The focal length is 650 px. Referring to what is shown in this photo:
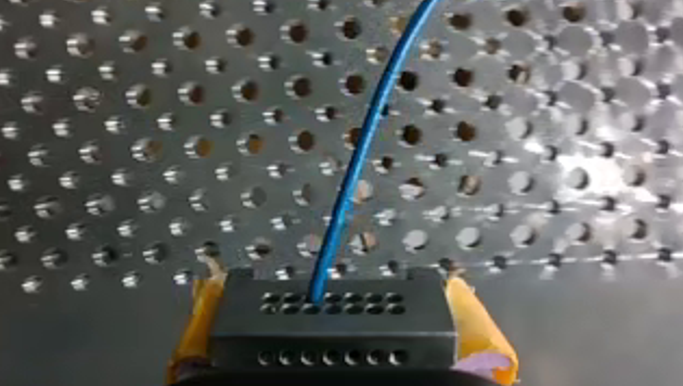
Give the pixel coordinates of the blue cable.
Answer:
[378,118]

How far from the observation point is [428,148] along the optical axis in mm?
245

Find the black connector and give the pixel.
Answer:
[337, 341]

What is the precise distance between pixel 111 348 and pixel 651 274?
0.208 m

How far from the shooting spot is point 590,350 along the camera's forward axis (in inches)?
9.83

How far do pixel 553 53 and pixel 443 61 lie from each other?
40 millimetres

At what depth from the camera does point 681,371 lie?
9.83 inches

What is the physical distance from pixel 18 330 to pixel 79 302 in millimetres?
27

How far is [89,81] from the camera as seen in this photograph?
0.245 m

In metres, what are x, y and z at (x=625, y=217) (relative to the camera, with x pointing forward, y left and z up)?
(0.246, -0.105, -0.009)

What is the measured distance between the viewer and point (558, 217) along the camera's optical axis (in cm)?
24.6

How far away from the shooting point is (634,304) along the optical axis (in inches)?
9.76

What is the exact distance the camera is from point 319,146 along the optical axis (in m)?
0.245

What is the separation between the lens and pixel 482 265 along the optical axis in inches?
9.76

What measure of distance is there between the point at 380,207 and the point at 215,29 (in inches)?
3.55

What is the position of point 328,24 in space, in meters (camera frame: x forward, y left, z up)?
(0.242, 0.005, 0.062)
